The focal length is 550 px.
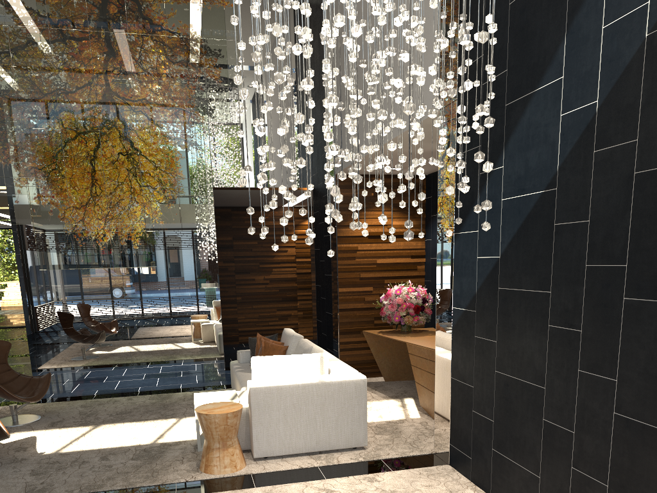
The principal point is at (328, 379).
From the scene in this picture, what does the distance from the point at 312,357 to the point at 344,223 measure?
319cm

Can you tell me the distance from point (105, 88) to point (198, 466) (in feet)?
16.9

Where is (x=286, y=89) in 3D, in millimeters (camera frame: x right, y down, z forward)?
(-180, -1239, 2365)

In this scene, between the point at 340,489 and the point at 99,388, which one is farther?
the point at 99,388

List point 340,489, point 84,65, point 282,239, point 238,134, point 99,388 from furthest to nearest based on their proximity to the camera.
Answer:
point 99,388
point 84,65
point 340,489
point 282,239
point 238,134

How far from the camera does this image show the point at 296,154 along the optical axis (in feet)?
27.8

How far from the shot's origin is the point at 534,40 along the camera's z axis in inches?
122

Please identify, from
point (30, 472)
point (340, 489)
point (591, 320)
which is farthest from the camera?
point (30, 472)

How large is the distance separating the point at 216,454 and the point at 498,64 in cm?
341

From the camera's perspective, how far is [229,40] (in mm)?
7115

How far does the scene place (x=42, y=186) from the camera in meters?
6.94

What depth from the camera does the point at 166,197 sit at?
7.30 m

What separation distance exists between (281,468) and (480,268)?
2.21 meters

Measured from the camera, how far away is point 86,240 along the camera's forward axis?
7.17m

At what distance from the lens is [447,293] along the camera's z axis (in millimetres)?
4383

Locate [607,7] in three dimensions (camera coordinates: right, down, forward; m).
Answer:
(1.30, -1.72, 2.57)

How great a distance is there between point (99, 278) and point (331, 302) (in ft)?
11.3

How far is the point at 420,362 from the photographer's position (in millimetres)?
6162

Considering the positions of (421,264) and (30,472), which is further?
(421,264)

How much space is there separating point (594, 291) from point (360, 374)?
2.43m

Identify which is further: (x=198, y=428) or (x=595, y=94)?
(x=198, y=428)

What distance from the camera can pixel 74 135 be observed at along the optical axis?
6.91 m

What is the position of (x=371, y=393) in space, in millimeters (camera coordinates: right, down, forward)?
(553, 183, 7062)
